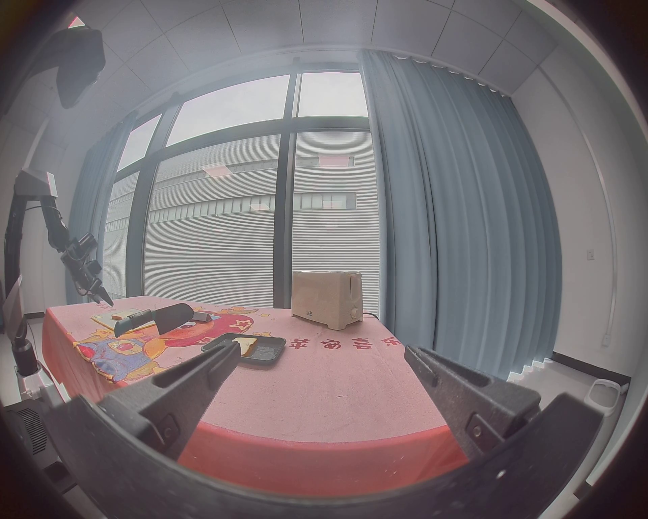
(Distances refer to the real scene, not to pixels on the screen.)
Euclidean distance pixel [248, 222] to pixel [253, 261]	0.278 metres
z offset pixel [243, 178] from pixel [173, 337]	0.853 metres
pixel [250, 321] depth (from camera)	0.525 metres
